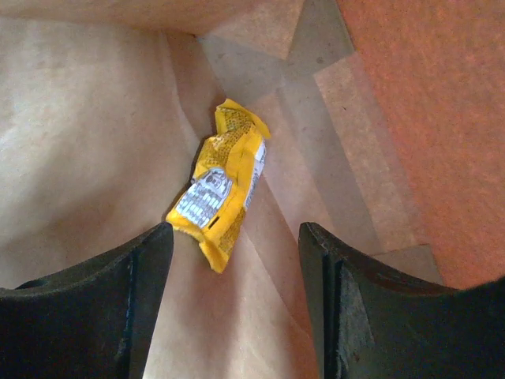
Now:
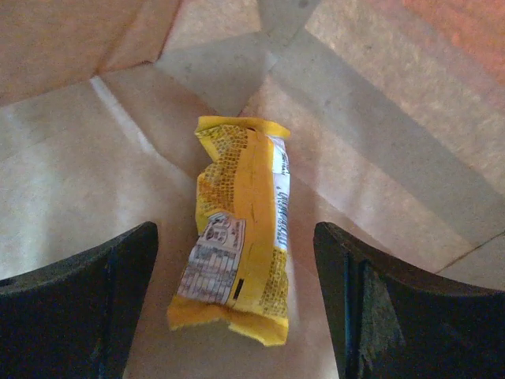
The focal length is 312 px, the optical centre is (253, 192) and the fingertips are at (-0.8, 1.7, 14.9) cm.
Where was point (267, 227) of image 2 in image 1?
[243, 191]
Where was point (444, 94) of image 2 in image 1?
[372, 158]
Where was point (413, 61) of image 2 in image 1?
[364, 130]
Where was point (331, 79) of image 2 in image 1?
[313, 115]
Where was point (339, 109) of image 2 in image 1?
[309, 136]
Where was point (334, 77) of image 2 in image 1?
[316, 115]
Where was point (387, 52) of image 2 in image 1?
[353, 117]
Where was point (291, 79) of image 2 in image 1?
[289, 101]
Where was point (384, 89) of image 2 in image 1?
[341, 138]
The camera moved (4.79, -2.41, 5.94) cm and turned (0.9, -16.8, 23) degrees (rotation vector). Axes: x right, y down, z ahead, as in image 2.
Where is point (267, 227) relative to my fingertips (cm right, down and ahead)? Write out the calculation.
Match in image 1: (243, 191)
Lens distortion: small
With the camera's turn undone = (243, 191) rotated by (-0.9, 16.8, -23) degrees = (335, 181)
Parallax in x = 335 - 267 = 68 px
Pixels from centre = 335 - 253 = 82 px
Depth = (focal length · move right - pixels from centre · move ahead) / parallax = (312 · 4.79 - 82 · 5.94) / 68 = (1494.48 - 487.08) / 68 = 1007.4 / 68 = 14.8 cm
Right of the camera = (x - centre x) · depth / focal length = (267 - 253) · 14.8 / 312 = 0.7 cm
Down from the camera = (y - centre y) · depth / focal length = (227 - 192) · 14.8 / 312 = 1.7 cm
From the fingertips = (right, down, depth) - fingertips = (0.7, 1.7, 14.8) - (-0.8, 1.7, 14.9) = (1.5, 0.0, -0.1) cm
Would the fingertips close on that exact spot? yes
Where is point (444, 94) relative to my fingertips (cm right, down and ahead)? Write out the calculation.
Match in image 1: (372, 158)
Lens distortion: small, but the parallax is too slight for a reliable depth
Estimated depth ≈ 15.4 cm
Right of the camera ≈ 9.6 cm
Down from the camera ≈ -4.9 cm
From the fingertips = (right, down, depth) - fingertips = (9.6, -4.9, 15.4) - (-0.8, 1.7, 14.9) = (10.4, -6.6, 0.5) cm
Would the fingertips close on that exact spot? no
